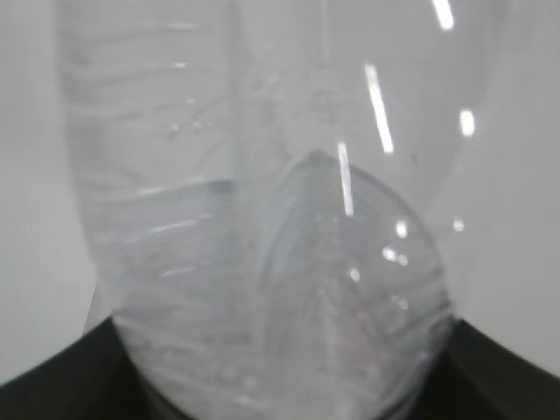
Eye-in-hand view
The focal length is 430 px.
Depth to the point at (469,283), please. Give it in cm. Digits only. 37.8
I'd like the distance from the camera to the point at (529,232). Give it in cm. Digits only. 34.7
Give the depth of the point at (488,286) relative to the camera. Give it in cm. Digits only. 36.2
